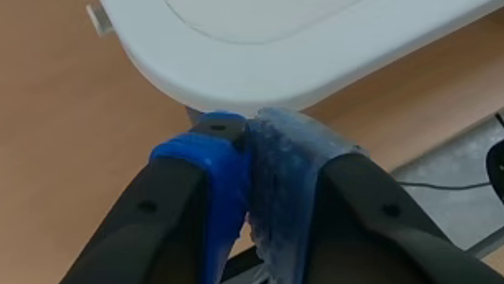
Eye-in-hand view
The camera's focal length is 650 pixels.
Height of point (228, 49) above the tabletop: 227 mm
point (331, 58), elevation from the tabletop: 224 mm
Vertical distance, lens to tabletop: 461 mm
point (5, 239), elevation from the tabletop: 0 mm
